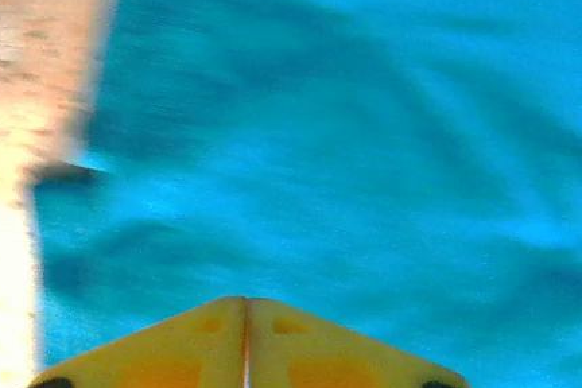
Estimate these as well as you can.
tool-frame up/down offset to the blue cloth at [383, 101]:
Up 0.5 inches.
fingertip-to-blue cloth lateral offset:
Right 1.5 inches.
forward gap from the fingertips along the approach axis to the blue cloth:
2.7 inches.
